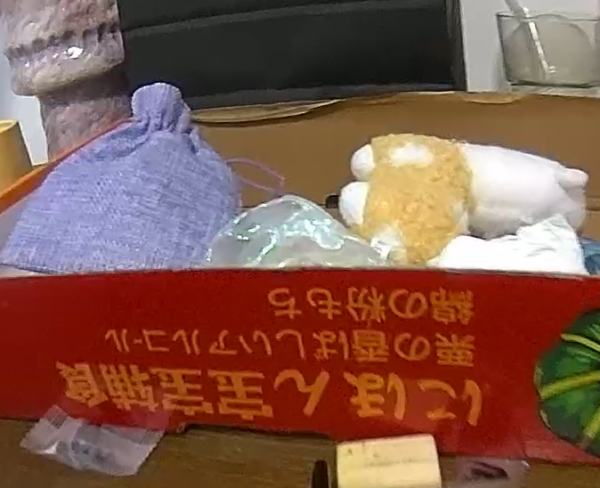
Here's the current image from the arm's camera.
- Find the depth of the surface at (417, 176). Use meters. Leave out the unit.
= 0.30
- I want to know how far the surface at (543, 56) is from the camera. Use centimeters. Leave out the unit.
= 48
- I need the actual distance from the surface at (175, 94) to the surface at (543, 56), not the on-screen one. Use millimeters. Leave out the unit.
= 294
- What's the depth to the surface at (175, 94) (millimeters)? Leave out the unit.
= 341
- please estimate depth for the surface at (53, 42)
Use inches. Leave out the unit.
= 21
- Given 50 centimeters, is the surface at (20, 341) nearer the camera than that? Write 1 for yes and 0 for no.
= 1
